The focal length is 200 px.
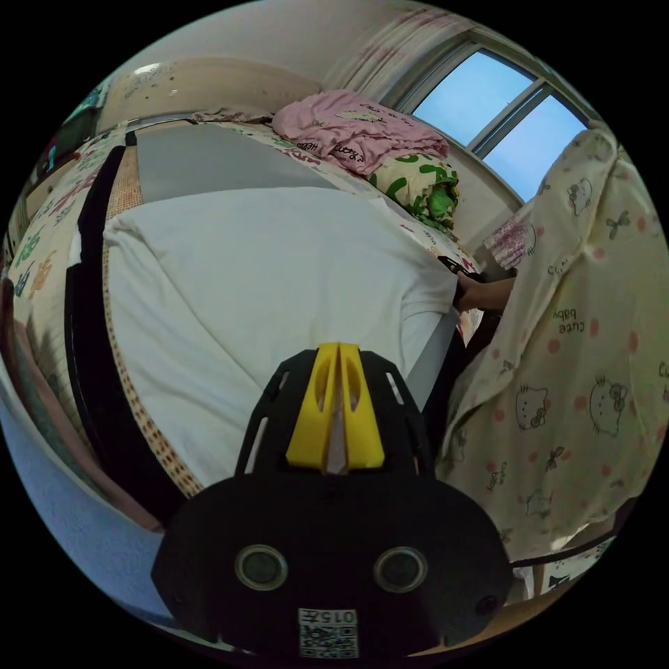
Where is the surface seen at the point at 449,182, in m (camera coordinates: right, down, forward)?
(0.806, -1.123, 0.974)

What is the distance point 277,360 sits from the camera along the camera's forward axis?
7.62 inches

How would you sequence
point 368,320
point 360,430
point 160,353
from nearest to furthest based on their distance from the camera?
point 360,430, point 160,353, point 368,320

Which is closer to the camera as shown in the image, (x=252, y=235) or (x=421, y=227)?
(x=252, y=235)

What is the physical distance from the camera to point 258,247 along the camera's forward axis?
24.7 centimetres

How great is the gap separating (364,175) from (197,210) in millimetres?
1051

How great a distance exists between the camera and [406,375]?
27.3 centimetres

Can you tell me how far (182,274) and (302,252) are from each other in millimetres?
172

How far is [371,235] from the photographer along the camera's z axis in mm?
407

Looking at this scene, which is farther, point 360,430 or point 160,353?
point 160,353

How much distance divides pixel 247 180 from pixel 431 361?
0.55 metres

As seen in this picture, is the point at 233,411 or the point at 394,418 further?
the point at 233,411

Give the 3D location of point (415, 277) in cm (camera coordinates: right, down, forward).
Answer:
(17.9, -14.5, 40.8)

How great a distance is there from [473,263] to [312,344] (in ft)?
5.03

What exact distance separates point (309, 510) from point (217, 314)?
7.81 inches

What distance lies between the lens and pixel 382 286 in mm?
330

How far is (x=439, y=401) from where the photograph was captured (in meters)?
0.29

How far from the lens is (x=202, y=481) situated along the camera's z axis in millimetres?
108

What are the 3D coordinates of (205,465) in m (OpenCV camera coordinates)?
(-0.106, 0.100, 0.117)

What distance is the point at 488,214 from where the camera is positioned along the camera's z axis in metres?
1.11

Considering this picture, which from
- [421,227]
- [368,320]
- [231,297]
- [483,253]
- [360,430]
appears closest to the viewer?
[360,430]

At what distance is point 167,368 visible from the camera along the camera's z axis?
0.14 m

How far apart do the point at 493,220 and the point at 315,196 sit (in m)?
1.64
